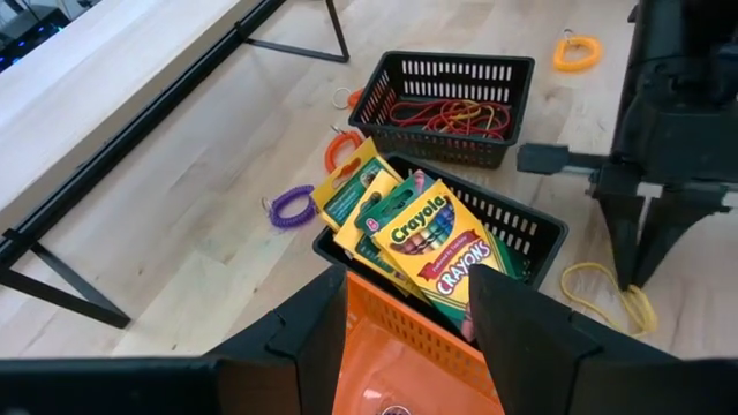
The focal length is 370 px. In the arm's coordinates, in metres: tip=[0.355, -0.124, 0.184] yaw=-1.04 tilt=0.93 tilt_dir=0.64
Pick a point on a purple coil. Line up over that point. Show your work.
Purple coil: at (295, 220)
Spot straight below the gripper: (427, 379)
Gap right in the image ≈ -0.116 m
Gap up in the image ≈ 0.148 m
Image right, in the arm's axes = (cos(yaw), sin(yaw)) = (cos(-1.04), sin(-1.04)) = (0.506, -0.862)
Image up, in the arm's axes = (-sin(yaw), cos(yaw)) = (0.862, 0.506)
Move = gap right * image right + gap up * image up = -0.116 * (0.506, -0.862) + 0.148 * (0.862, 0.506) = (0.069, 0.175) m
New position = tip + move = (0.355, -0.124) + (0.069, 0.175) = (0.424, 0.051) m
Length of the move = sqrt(0.069^2 + 0.175^2) = 0.188 m
Lined up before the move (within 0.02 m)? 0.188 >= 0.02, so no
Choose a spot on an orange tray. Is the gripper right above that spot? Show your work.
Orange tray: at (413, 369)
Spot straight below the gripper: (427, 379)
Gap right in the image ≈ -0.009 m
Gap up in the image ≈ 0.006 m
Image right, in the arm's axes = (cos(yaw), sin(yaw)) = (cos(-1.04), sin(-1.04)) = (0.506, -0.862)
Image up, in the arm's axes = (-sin(yaw), cos(yaw)) = (0.862, 0.506)
Move = gap right * image right + gap up * image up = -0.009 * (0.506, -0.862) + 0.006 * (0.862, 0.506) = (0.001, 0.011) m
New position = tip + move = (0.355, -0.124) + (0.001, 0.011) = (0.356, -0.113) m
Length of the move = sqrt(0.001^2 + 0.011^2) = 0.011 m
Lined up (within 0.02 m)? 0.011 < 0.02, so yes
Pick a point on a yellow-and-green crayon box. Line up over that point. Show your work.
Yellow-and-green crayon box: at (337, 195)
Spot straight below the gripper: (427, 379)
Gap right in the image ≈ -0.057 m
Gap up in the image ≈ 0.124 m
Image right, in the arm's axes = (cos(yaw), sin(yaw)) = (cos(-1.04), sin(-1.04)) = (0.506, -0.862)
Image up, in the arm's axes = (-sin(yaw), cos(yaw)) = (0.862, 0.506)
Move = gap right * image right + gap up * image up = -0.057 * (0.506, -0.862) + 0.124 * (0.862, 0.506) = (0.078, 0.112) m
New position = tip + move = (0.355, -0.124) + (0.078, 0.112) = (0.433, -0.012) m
Length of the move = sqrt(0.078^2 + 0.112^2) = 0.136 m
Lined up before the move (within 0.02 m)? 0.136 >= 0.02, so no
